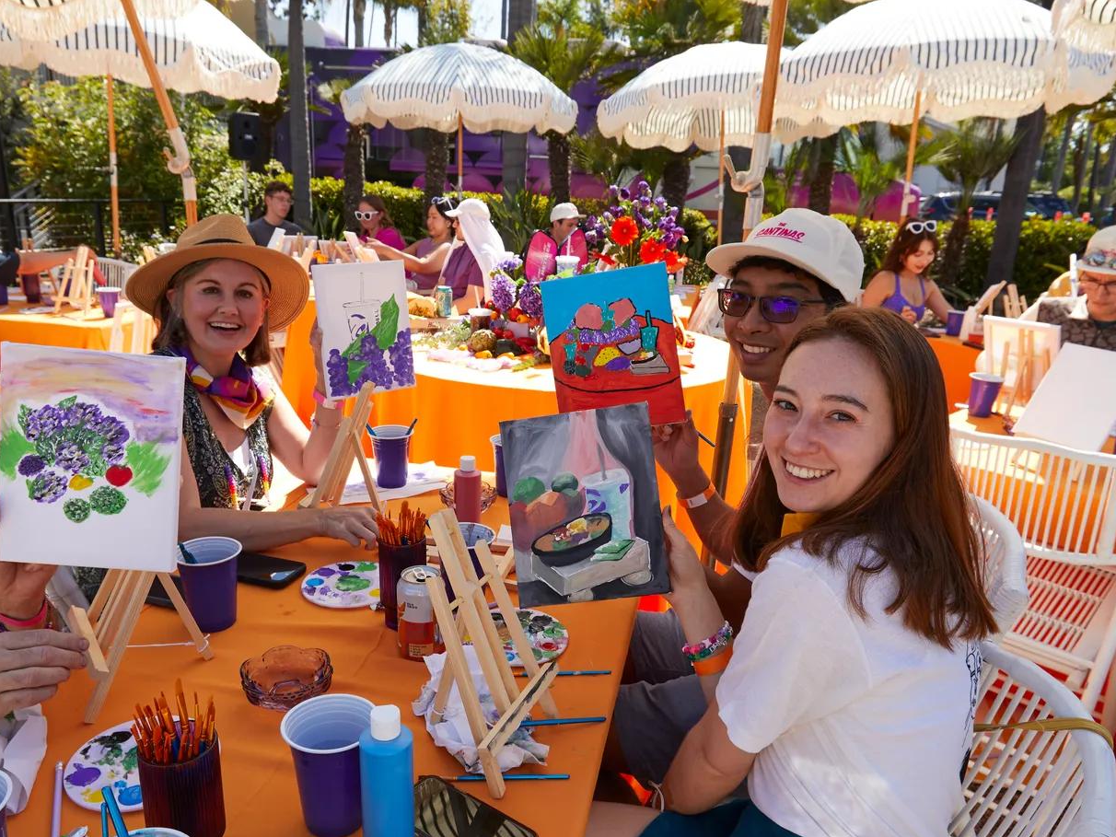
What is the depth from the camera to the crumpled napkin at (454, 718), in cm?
154.2
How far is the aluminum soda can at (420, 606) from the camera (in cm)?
179.4
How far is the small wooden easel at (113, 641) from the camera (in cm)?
167.1
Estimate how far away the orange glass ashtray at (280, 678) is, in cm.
166.7
